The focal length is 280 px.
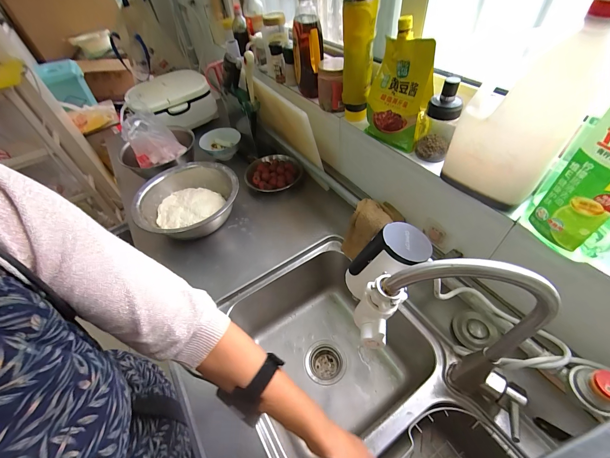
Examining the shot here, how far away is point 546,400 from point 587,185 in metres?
0.414

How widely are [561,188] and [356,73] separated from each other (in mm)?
567

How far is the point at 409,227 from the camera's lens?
0.380 meters

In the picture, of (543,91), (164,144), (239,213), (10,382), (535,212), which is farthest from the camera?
(164,144)

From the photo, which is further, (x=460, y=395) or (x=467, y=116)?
(x=460, y=395)

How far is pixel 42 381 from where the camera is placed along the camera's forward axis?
19.2 cm

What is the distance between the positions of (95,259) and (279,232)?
620mm

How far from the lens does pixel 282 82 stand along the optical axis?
1177 mm

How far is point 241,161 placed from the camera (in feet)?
3.844

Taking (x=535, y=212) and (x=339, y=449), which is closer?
(x=339, y=449)

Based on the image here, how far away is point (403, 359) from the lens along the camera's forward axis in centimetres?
77.0

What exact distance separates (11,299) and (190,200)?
72.5 centimetres

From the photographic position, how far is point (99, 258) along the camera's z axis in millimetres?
249

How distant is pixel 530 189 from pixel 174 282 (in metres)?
0.561

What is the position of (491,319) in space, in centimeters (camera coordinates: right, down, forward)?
(34.8, 16.8, 51.3)

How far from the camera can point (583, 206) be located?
14.87 inches

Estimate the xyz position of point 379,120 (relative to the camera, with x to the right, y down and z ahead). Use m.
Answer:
(0.186, -0.269, 0.683)

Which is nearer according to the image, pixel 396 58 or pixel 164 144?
pixel 396 58

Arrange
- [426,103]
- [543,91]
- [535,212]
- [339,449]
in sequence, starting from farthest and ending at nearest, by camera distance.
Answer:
[426,103]
[535,212]
[543,91]
[339,449]

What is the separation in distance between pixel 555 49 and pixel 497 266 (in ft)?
1.078

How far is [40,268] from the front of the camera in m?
0.211

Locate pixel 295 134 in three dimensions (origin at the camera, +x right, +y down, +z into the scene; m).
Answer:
(-0.032, -0.306, 0.892)

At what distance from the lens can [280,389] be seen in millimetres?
349
